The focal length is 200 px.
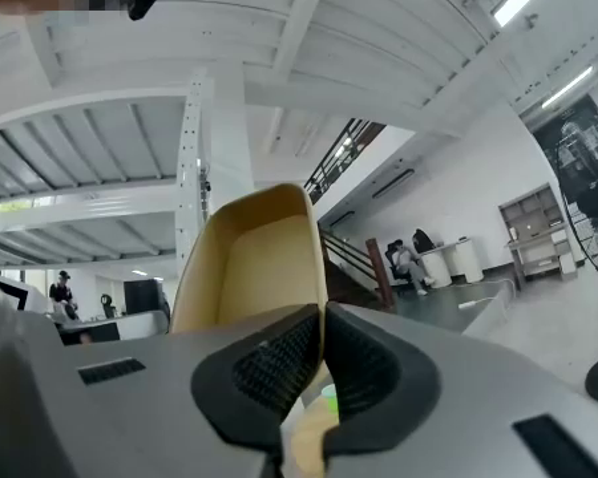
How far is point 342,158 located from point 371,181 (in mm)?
1116

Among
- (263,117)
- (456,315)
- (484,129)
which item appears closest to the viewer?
(456,315)

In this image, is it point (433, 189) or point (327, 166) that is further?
point (327, 166)

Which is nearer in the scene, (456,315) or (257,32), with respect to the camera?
(257,32)

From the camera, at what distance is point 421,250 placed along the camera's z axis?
3656 millimetres

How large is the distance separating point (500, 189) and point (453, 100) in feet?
5.90

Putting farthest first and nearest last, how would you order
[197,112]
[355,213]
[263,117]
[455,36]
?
[355,213] → [263,117] → [455,36] → [197,112]

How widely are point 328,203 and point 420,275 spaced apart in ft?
9.36

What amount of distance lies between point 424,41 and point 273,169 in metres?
6.31

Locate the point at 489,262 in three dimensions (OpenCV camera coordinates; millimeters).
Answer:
(3431, 570, 2777)

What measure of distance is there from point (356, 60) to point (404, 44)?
0.54m

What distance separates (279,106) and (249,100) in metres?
0.30

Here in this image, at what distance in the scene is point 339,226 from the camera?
703.4cm

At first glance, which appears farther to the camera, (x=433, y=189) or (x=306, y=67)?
(x=433, y=189)

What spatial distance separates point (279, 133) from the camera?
19.229ft

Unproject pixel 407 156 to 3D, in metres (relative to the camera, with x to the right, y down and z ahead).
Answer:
(2.236, -1.680, 3.549)

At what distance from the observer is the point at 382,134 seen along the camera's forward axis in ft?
9.82

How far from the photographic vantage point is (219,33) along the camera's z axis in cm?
106.2

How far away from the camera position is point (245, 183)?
1.06 meters

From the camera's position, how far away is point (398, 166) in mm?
3910

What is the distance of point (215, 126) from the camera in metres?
1.10

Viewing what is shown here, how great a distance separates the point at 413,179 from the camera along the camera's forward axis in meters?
4.01

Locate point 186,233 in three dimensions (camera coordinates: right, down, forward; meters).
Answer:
(-0.271, -0.008, 0.464)
